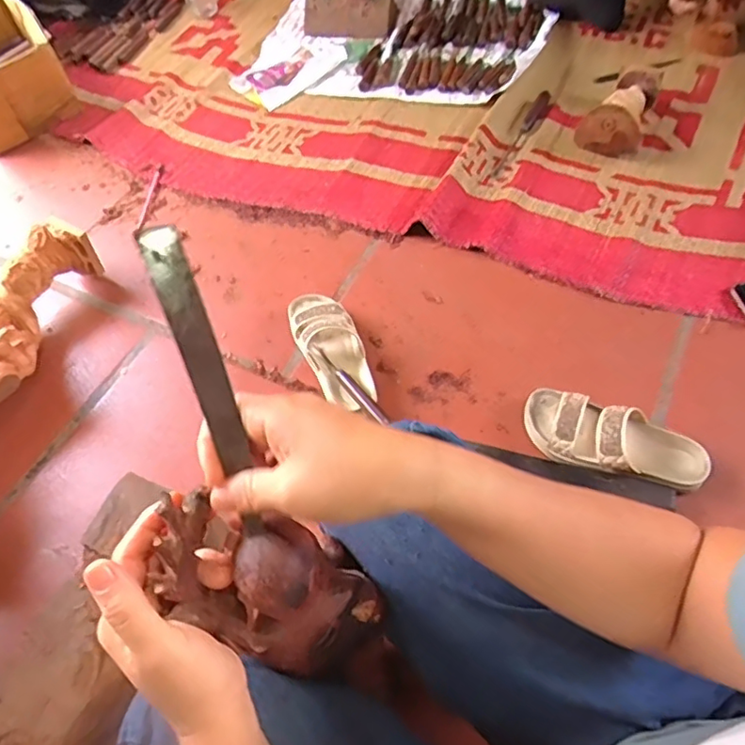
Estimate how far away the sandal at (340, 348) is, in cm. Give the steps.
Edge pixels: (300, 295), (359, 410)
True size parallel to the image plane ≈ 19.6 cm
Size in the image = √((359 − 300)² + (410 − 295)²) = 129 px
Focal length ≈ 580 px
Distance from the camera = focal length × true size ÷ size in the image = 580 × 19.6 ÷ 129 = 88.1 cm
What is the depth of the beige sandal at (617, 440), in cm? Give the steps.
Edge pixels: (523, 416), (711, 462)
True size parallel to the image plane ≈ 24.7 cm
Size in the image = √((711 − 523)² + (462 − 416)²) = 194 px
Distance from the camera = focal length × true size ÷ size in the image = 580 × 24.7 ÷ 194 = 73.8 cm
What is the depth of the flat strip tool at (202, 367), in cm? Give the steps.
Edge pixels: (154, 228), (242, 470)
True size parallel to the image plane ≈ 13.4 cm
Size in the image = √((242 − 154)² + (470 − 228)²) = 258 px
Distance from the camera = focal length × true size ÷ size in the image = 580 × 13.4 ÷ 258 = 30.1 cm
